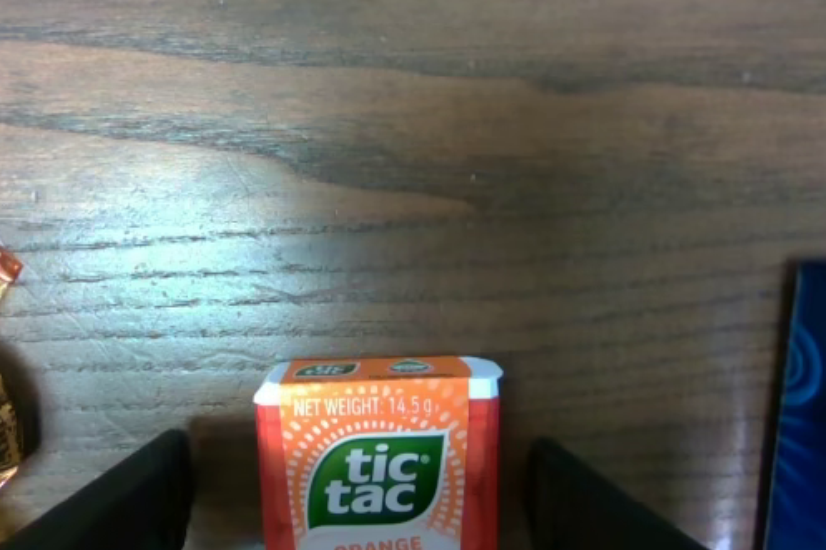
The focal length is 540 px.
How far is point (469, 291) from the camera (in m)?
0.098
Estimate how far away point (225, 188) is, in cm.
9.7
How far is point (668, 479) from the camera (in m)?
0.100
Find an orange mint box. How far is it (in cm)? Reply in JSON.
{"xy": [378, 426], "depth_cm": 8.2}
